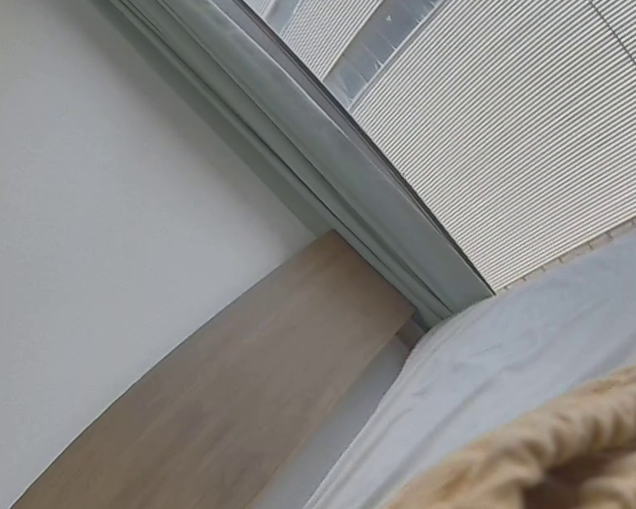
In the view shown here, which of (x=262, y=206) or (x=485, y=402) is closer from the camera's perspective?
(x=485, y=402)

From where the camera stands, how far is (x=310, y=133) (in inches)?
51.57

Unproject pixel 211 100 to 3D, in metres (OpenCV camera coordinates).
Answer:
(-0.363, -0.520, 1.504)

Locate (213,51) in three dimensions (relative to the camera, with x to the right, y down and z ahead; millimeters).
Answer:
(-341, -640, 1382)

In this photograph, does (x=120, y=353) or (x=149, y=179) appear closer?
(x=120, y=353)

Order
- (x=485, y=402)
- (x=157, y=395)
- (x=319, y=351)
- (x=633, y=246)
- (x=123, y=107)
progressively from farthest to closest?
(x=123, y=107) → (x=319, y=351) → (x=157, y=395) → (x=633, y=246) → (x=485, y=402)

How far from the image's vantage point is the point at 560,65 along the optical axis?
94.0 centimetres

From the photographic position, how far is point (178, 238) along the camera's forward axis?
129.2 cm

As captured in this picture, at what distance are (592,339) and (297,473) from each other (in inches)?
30.26

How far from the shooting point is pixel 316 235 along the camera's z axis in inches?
59.74

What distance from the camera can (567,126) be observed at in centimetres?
98.0

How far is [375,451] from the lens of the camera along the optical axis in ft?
2.794

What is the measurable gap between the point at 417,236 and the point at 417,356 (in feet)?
1.178

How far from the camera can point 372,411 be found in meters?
1.171

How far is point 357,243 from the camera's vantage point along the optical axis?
1.421 meters

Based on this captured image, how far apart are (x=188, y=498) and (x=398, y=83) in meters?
1.211

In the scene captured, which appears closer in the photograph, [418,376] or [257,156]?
[418,376]

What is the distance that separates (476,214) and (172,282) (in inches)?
34.76

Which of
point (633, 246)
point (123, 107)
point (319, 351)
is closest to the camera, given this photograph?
point (633, 246)

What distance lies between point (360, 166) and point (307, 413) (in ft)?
2.342

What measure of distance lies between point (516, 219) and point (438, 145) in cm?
31.2

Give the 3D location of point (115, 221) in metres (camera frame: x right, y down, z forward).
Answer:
(-0.569, -0.112, 1.235)

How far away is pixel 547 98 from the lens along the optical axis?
98.9 cm
